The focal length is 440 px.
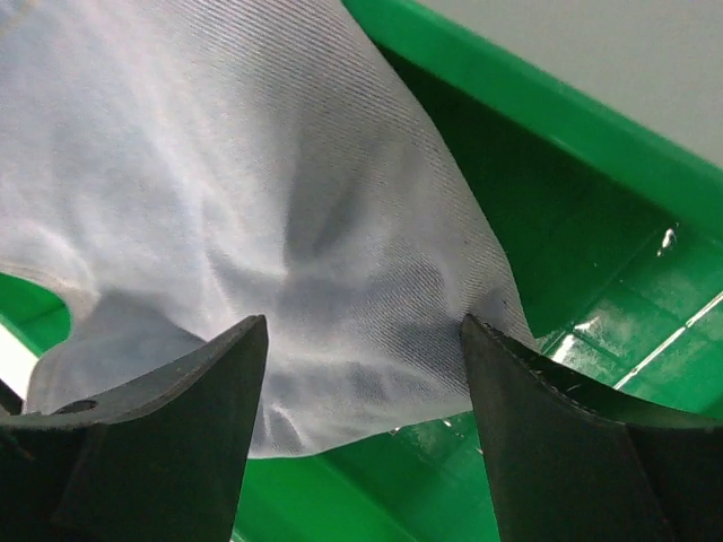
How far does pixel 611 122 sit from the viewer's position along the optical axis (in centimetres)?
9.7

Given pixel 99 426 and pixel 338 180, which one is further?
pixel 338 180

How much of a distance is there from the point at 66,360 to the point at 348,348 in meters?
0.146

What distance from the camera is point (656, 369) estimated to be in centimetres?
16.5

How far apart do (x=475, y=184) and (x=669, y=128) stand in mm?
64

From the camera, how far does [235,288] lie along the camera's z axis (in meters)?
0.189

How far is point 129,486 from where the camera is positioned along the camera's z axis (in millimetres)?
64

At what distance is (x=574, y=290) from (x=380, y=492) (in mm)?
164

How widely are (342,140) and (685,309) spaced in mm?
133

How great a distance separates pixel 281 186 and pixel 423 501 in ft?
0.628

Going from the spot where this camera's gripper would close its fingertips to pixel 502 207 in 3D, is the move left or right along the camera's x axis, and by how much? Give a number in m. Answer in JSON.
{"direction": "right", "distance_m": 0.054}

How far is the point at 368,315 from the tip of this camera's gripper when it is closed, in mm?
5

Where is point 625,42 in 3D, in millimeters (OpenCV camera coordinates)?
(83, -71, 139)

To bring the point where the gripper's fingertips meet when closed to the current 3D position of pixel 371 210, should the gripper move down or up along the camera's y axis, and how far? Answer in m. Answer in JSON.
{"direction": "up", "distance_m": 0.035}

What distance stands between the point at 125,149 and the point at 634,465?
206 millimetres

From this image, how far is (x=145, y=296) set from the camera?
0.223 meters

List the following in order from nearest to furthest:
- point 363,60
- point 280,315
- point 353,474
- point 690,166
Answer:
point 690,166, point 363,60, point 280,315, point 353,474

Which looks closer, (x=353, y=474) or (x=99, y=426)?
(x=99, y=426)

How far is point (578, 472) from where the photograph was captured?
66 mm

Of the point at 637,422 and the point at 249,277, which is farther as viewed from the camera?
the point at 249,277

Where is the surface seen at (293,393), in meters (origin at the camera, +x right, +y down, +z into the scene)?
(-0.031, 0.055, 0.190)

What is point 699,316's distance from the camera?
0.152 meters

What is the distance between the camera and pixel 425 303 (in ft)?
0.471

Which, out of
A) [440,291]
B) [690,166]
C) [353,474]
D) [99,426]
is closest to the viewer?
[99,426]

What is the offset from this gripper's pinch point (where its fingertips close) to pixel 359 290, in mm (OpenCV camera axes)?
(-1, -9, 4)

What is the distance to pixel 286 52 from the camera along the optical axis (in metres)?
0.123

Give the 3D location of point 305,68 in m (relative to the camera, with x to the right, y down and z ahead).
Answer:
(-0.017, -0.056, 0.124)
